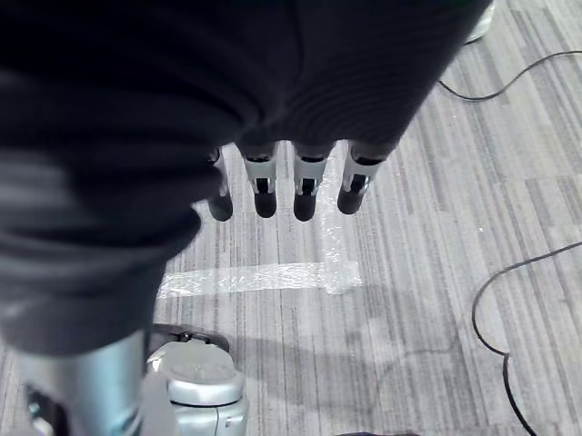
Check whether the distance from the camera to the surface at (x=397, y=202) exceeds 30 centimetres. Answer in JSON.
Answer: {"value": true}
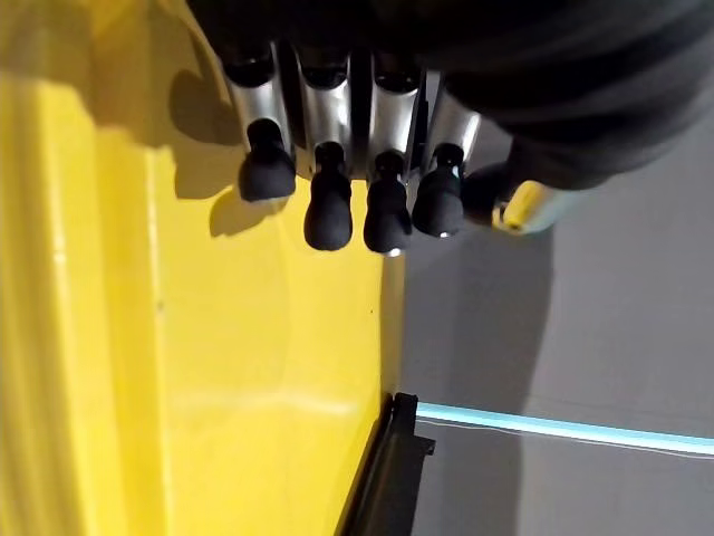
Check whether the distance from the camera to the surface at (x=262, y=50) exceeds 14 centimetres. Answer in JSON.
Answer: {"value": false}
